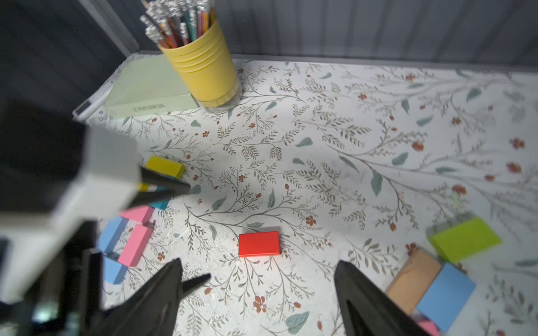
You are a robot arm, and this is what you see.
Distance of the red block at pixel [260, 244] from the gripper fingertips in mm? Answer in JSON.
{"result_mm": 188}
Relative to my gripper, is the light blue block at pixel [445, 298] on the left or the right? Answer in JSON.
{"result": "right"}
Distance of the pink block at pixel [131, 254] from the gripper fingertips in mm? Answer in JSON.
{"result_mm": 321}
